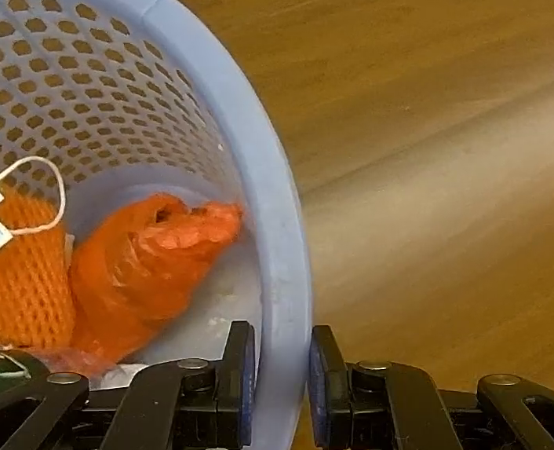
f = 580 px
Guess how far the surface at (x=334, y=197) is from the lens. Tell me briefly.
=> The surface at (x=334, y=197) appears at a camera distance of 37.5 centimeters.
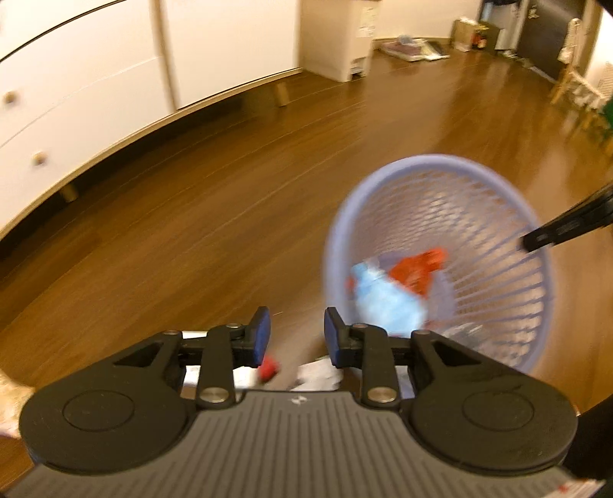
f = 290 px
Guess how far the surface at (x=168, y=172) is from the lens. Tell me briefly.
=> The surface at (x=168, y=172) appears at a camera distance of 59.8 centimeters.
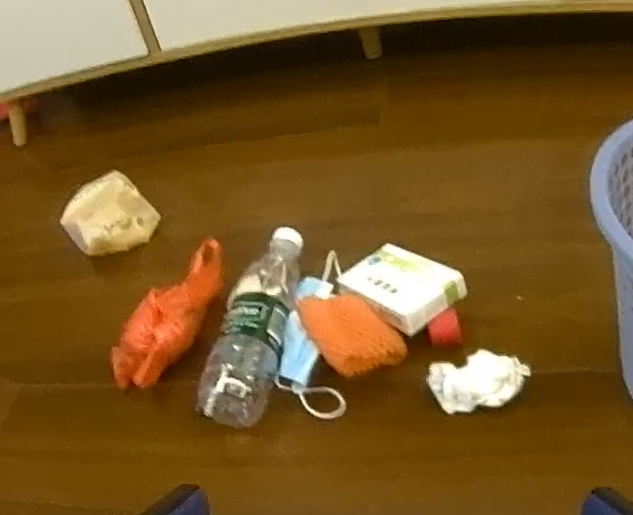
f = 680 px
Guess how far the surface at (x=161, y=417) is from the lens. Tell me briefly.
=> The surface at (x=161, y=417) appears at a camera distance of 61.8 centimeters.
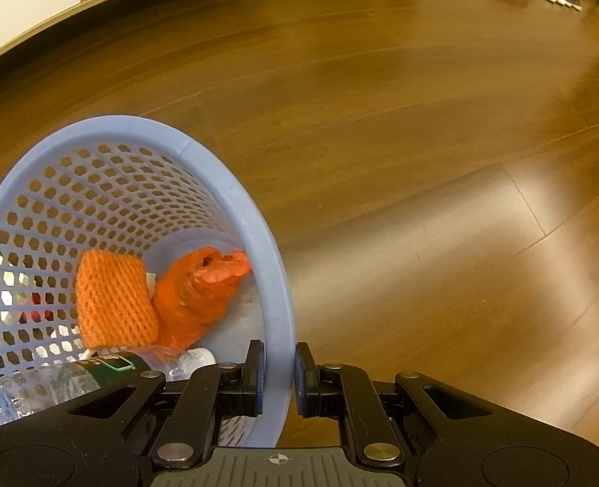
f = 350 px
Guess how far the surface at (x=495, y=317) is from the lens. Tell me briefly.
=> The surface at (x=495, y=317) appears at a camera distance of 37.7 centimeters.
